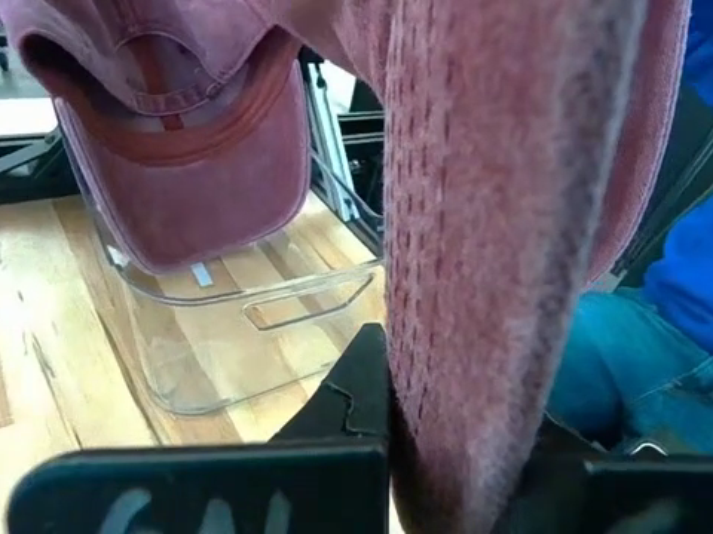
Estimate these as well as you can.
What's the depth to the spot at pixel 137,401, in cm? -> 28.3
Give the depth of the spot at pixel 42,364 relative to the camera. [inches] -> 11.3
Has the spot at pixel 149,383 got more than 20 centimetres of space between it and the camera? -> yes
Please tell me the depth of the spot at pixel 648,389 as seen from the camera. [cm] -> 68.4
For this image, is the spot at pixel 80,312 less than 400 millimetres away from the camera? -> yes
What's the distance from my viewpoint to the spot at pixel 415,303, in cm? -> 6.4
